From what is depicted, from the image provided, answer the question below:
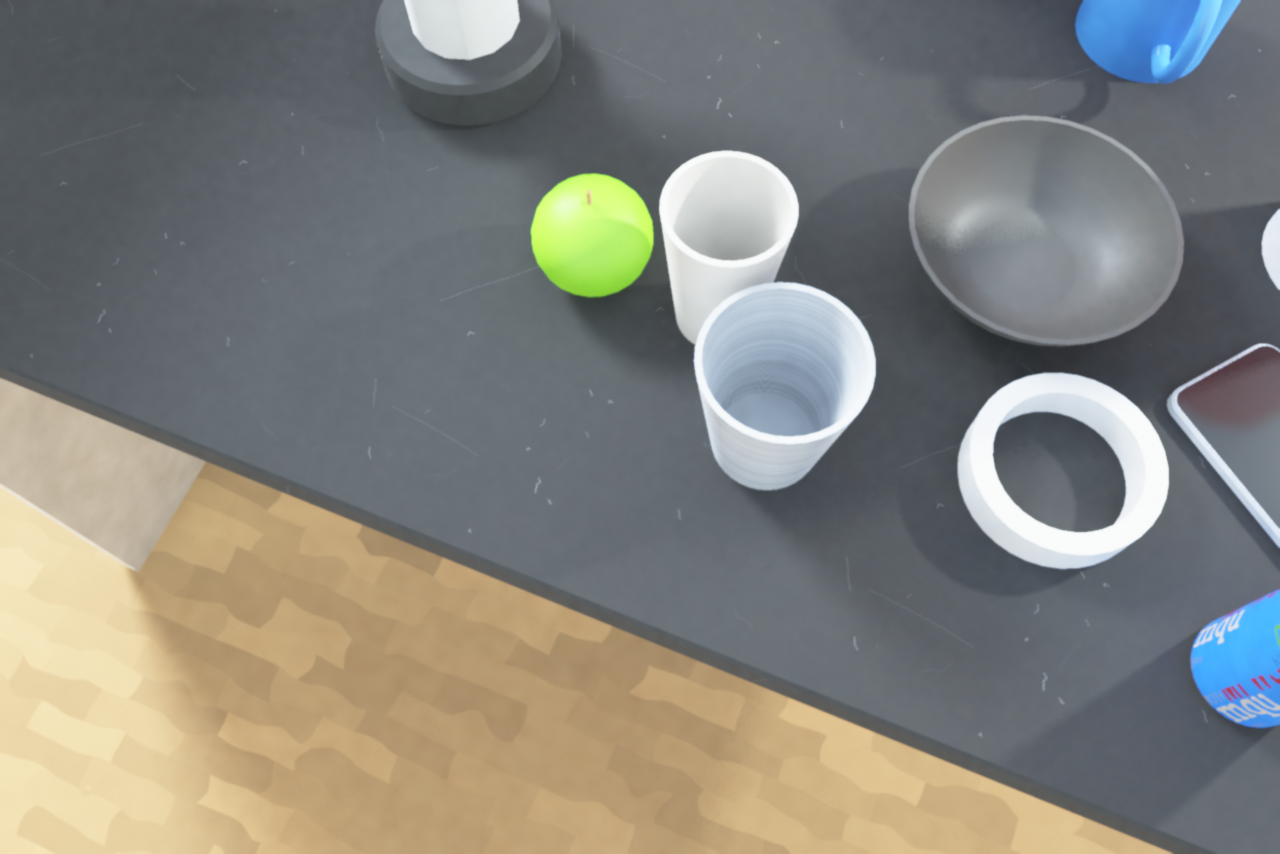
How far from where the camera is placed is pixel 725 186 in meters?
0.543

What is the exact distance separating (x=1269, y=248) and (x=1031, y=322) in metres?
0.147

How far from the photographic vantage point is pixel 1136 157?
1.950 ft

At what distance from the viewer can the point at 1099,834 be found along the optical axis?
1.212m

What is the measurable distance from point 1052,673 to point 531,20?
1.524 feet

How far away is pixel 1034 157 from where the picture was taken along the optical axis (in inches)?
24.35

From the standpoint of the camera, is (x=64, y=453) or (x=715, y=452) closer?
(x=715, y=452)

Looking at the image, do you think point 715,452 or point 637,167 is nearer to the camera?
point 715,452

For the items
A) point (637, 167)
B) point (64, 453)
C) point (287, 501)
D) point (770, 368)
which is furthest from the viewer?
point (287, 501)

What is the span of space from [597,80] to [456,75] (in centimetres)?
9.1

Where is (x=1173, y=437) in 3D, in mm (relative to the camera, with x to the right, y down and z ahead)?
(283, 6, 574)

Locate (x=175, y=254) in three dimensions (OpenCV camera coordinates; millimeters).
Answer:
(-268, -99, 625)

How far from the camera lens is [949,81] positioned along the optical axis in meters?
0.670

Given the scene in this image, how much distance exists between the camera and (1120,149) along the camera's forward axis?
0.597 meters

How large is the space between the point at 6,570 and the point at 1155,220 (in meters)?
1.339

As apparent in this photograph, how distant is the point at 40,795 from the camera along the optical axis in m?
1.239

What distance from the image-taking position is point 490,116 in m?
0.650
